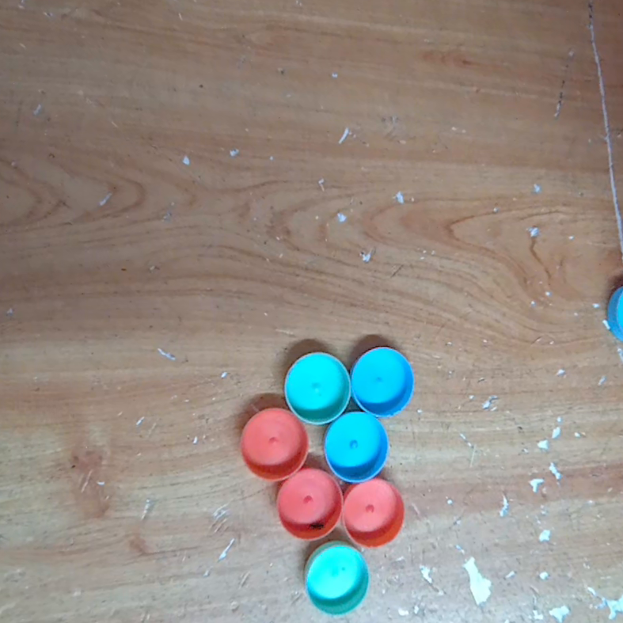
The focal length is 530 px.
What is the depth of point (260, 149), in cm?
21.2
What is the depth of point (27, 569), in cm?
19.5
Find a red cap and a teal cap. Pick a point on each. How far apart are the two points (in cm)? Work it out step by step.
Red cap: pixel (309, 502), depth ≈ 21.5 cm
Teal cap: pixel (319, 377), depth ≈ 21.5 cm
Gap across the image ≈ 4.7 cm
Depth gap = 21.5 − 21.5 = 0.0 cm
Distance = √(gap across the image² + depth gap²) = √(4.7² + 0.0²) = 4.7 cm
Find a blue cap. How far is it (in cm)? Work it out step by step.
Location: (382, 370)
Edge pixels: (382, 347), (382, 417)
Size in pixels = 417 − 347 = 70 px
Real size ≈ 2.7 cm
Distance = focal length × real size ÷ size in pixels = 530 × 2.7 ÷ 70 = 20.4 cm
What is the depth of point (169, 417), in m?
0.21
